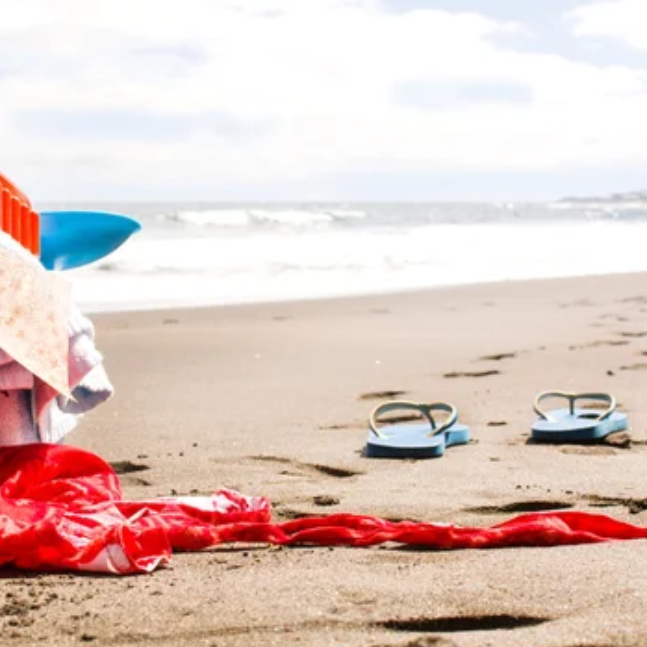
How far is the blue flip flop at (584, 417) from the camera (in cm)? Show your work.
Edges: (531, 425), (629, 425)
Real size ≈ 32.3 cm
Size in pixels = 629 - 531 = 98 px
Focal length ≈ 1220 px
Depth = focal length × real size / size in pixels = 1220 × 32.3 / 98 = 402.1 cm
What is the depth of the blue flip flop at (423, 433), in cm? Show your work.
Edges: (368, 431), (470, 431)
Real size ≈ 32.6 cm
Size in pixels = 470 - 368 = 102 px
Depth = focal length × real size / size in pixels = 1220 × 32.6 / 102 = 389.9 cm
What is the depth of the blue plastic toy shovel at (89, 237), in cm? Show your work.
Edges: (39, 229), (140, 229)
Real size ≈ 34.0 cm
Size in pixels = 140 - 39 = 101 px
Depth = focal length × real size / size in pixels = 1220 × 34.0 / 101 = 410.7 cm
